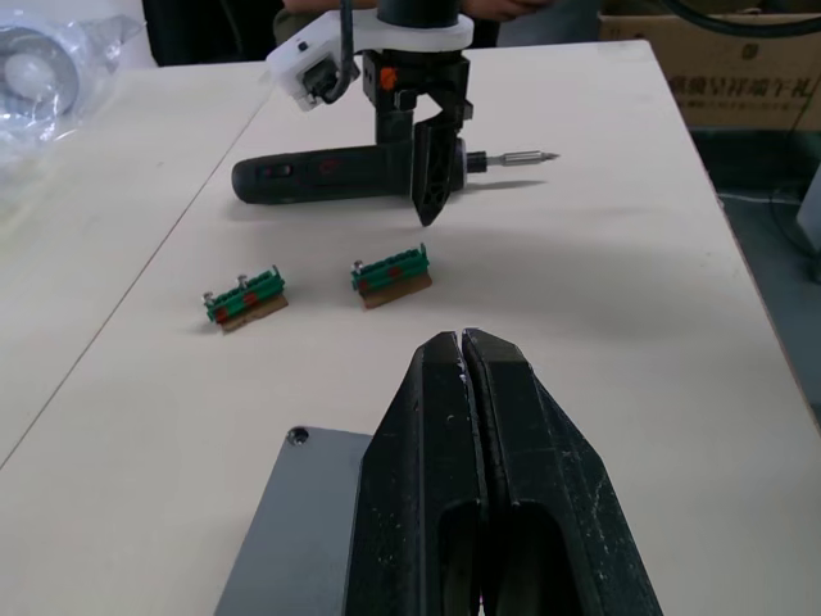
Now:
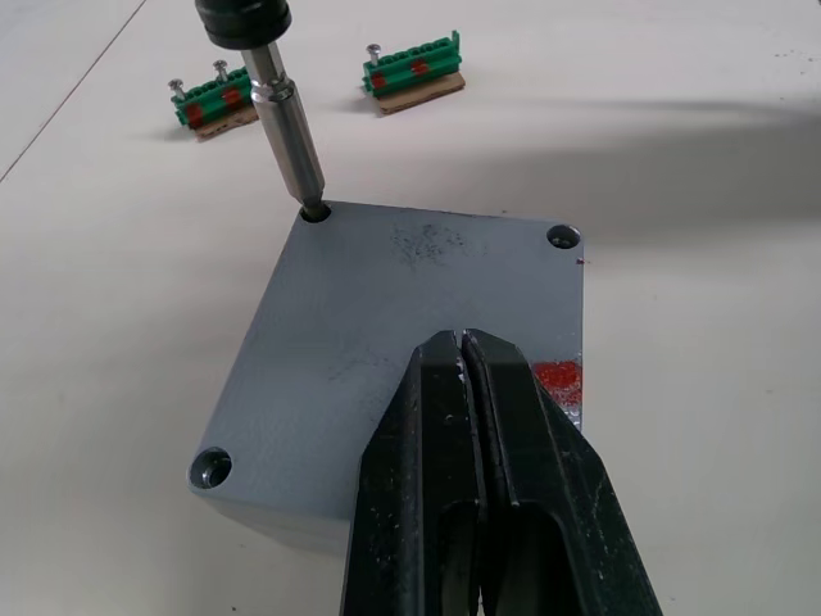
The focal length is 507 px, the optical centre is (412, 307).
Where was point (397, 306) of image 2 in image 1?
[346, 515]
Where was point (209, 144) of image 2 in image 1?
[231, 335]
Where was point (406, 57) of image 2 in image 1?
[384, 265]
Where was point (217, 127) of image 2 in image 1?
[238, 322]
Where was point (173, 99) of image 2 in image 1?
[205, 304]
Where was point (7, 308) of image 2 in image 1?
[71, 482]
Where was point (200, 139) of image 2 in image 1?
[225, 332]
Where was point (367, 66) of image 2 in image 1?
[353, 273]
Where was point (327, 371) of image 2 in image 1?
[297, 567]
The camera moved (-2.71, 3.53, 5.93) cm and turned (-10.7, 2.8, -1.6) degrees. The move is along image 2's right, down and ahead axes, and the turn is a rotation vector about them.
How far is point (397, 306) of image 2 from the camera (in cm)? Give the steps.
Match in image 1: (346, 515)
Lens distortion: small
Without the rotation = (346, 515) rotated by (10.7, -2.8, 1.6) degrees = (321, 410)
Shift in y = 410 - 306 = 104 px
Pixels from centre = 410 - 307 = 103 px
Depth = (focal length × move down - pixels from centre × move ahead) / shift = (507 × 3.53 - 103 × 5.93) / 104 = (1789.71 - 610.79) / 104 = 1178.92 / 104 = 11.3 cm
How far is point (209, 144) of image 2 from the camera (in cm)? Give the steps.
Match in image 1: (231, 335)
Lens distortion: small
Without the rotation = (231, 335) rotated by (10.7, -2.8, 1.6) degrees = (201, 234)
Shift in y = 234 - 144 = 90 px
Pixels from centre = 234 - 307 = -73 px
Depth = (focal length × move down - pixels from centre × move ahead) / shift = (507 × 3.53 - (-73) × 5.93) / 90 = (1789.71 - (-432.89)) / 90 = 2222.6 / 90 = 24.7 cm
